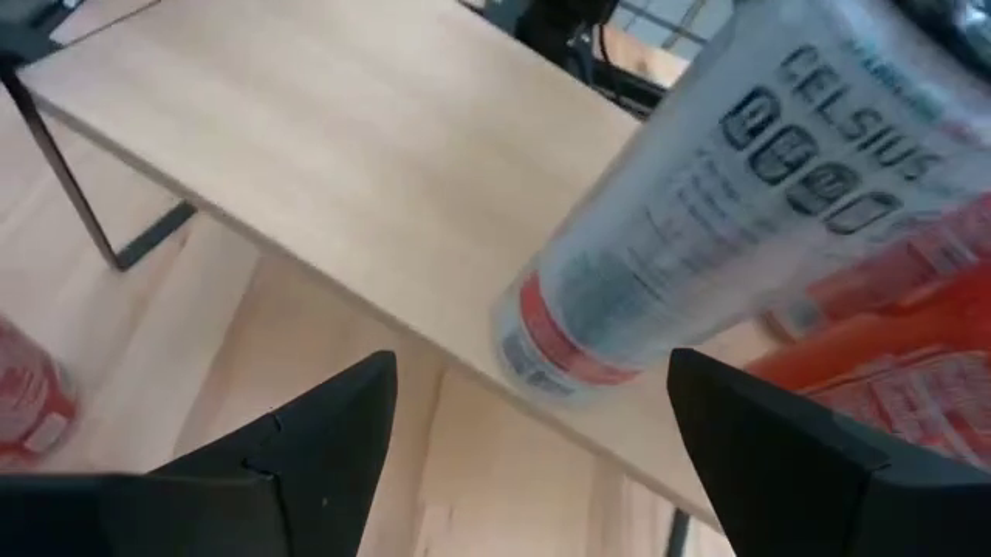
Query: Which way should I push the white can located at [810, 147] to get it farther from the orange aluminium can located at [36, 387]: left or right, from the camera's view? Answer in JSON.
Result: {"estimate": "right"}
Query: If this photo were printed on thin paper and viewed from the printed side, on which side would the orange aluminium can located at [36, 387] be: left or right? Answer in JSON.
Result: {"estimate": "left"}
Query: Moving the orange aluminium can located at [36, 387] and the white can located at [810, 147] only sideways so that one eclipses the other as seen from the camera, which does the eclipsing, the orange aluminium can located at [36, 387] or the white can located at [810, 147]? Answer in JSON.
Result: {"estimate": "the white can"}
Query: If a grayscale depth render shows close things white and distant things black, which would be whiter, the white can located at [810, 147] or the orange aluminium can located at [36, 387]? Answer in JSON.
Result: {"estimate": "the white can"}
